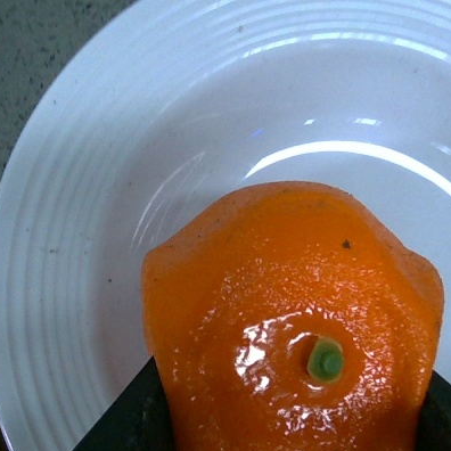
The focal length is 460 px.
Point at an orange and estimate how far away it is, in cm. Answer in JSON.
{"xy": [286, 284], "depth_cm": 8.0}
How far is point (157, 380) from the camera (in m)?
0.08
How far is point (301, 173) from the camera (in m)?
0.16
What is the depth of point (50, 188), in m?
0.13
